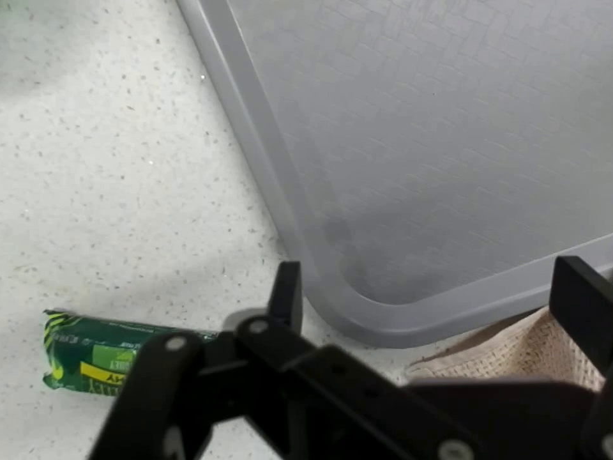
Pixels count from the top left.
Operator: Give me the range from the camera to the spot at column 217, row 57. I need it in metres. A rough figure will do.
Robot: About 0.23m.
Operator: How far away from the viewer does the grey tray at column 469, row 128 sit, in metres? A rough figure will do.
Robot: About 0.24m.
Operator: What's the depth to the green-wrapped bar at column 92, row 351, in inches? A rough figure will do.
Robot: About 11in.
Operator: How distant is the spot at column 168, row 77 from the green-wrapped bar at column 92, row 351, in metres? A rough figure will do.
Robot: About 0.16m.
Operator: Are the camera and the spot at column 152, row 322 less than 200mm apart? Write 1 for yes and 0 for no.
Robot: 0
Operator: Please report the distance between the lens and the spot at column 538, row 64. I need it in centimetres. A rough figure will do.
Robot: About 23cm.
